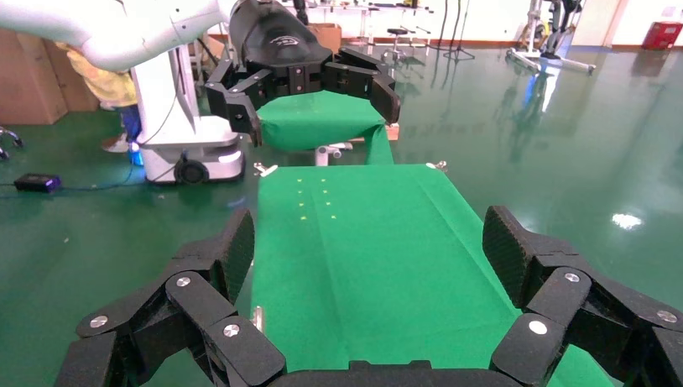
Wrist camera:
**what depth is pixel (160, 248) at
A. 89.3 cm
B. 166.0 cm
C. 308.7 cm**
B.

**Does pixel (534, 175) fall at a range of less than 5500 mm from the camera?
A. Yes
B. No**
A.

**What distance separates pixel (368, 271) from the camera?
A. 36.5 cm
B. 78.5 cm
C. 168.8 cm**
B.

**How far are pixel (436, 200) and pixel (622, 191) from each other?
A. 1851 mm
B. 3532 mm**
A.

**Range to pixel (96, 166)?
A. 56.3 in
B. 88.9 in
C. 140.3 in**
B.

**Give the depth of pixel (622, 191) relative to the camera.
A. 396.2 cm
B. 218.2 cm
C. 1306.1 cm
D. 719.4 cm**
B.

